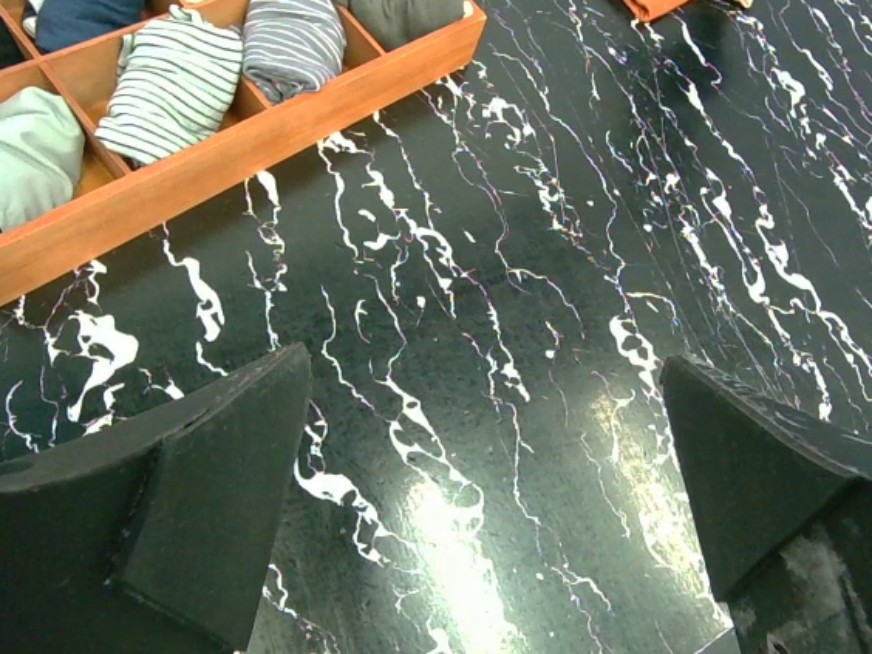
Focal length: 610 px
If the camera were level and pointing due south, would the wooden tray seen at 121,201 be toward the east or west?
East.

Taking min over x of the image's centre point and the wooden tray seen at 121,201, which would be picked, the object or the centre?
The object.

